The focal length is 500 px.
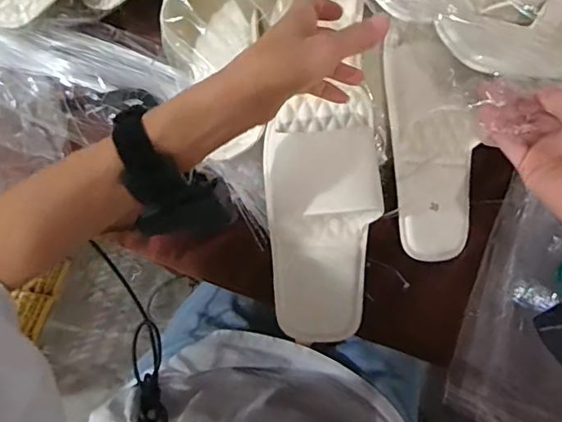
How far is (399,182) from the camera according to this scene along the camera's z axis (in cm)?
46.2

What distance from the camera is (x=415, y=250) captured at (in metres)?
0.462

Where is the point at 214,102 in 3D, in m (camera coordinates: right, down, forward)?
(-0.041, -0.066, 0.301)

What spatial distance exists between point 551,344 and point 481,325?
0.126m

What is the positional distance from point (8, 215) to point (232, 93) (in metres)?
0.158

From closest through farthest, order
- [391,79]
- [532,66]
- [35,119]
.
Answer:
[532,66]
[391,79]
[35,119]

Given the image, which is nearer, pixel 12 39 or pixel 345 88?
pixel 345 88

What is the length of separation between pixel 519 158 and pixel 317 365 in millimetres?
410

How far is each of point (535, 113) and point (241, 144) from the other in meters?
0.243

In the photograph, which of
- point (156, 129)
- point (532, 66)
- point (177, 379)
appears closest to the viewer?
point (156, 129)

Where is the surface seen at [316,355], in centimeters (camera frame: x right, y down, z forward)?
(4.8, 19.6, 68.3)

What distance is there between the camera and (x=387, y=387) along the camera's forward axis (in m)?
0.658

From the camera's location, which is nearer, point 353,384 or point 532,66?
point 532,66

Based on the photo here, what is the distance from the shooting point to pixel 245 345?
0.659 meters

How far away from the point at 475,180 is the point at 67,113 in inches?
16.67

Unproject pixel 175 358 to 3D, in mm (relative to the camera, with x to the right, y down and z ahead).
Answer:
(-133, 186, 630)

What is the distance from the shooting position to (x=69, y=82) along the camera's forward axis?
522 millimetres

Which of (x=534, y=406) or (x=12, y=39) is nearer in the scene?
(x=534, y=406)

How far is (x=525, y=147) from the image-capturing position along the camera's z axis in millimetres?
369

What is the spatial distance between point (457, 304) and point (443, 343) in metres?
0.039

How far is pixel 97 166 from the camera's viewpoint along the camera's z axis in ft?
1.039

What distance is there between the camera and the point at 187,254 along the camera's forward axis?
0.502 meters

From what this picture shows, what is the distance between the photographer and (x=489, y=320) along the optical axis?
0.464m
